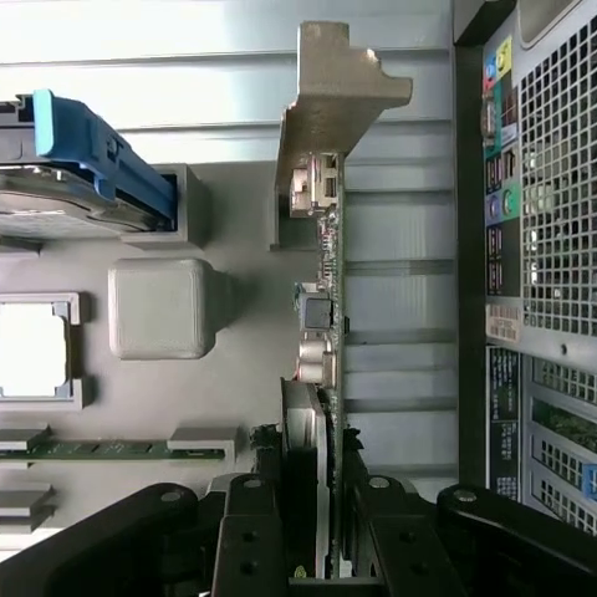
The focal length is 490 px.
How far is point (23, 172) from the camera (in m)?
0.130
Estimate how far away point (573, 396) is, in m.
0.210
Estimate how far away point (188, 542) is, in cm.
9.7
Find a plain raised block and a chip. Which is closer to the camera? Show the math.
Plain raised block: pixel (157, 307), depth: about 13.7 cm
Chip: pixel (27, 352), depth: about 26.5 cm
Comparison: 13.7 < 26.5
Answer: plain raised block
